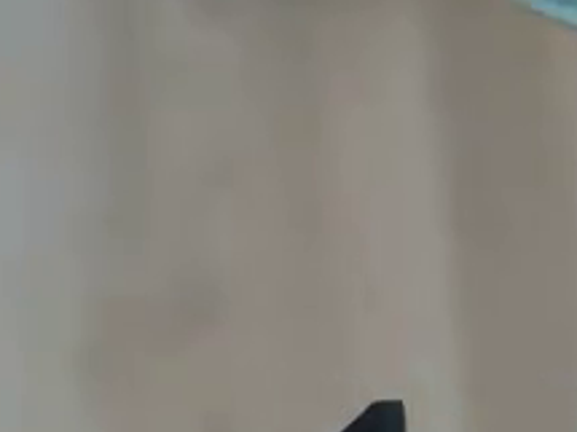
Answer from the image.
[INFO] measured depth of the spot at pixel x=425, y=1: 34 cm.
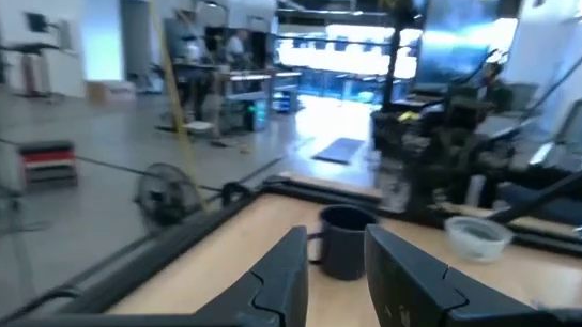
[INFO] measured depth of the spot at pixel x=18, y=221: 250 cm.
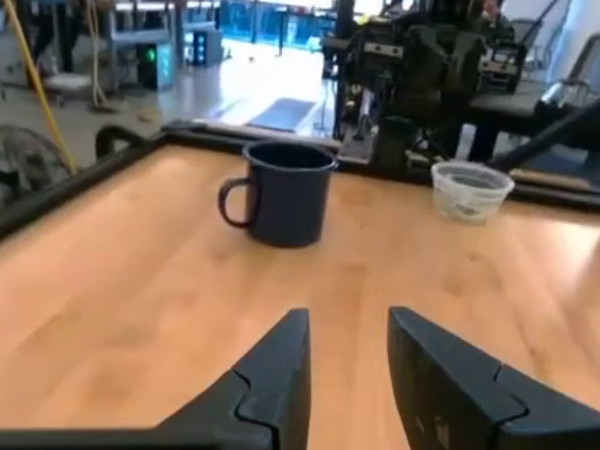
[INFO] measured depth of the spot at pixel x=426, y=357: 8 cm.
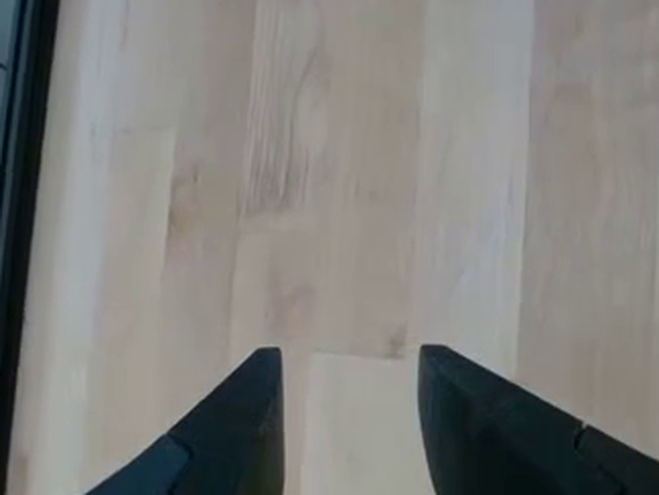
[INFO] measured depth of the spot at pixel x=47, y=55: 42 cm.
